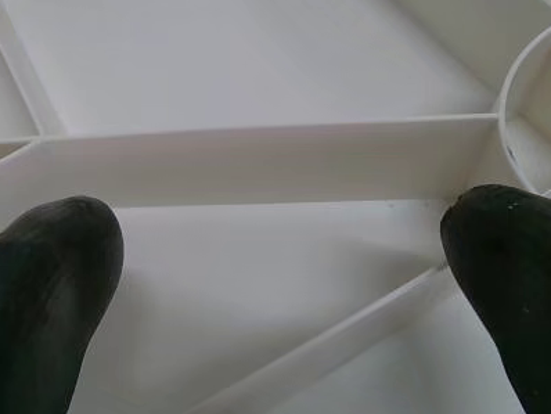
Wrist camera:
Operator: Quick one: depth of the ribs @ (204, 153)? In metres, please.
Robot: Roughly 0.112m
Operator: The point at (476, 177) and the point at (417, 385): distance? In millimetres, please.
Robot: Roughly 43mm
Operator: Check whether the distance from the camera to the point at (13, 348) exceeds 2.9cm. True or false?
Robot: True
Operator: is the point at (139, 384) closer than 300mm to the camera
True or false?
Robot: True
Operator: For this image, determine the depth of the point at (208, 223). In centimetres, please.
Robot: Roughly 12.8cm
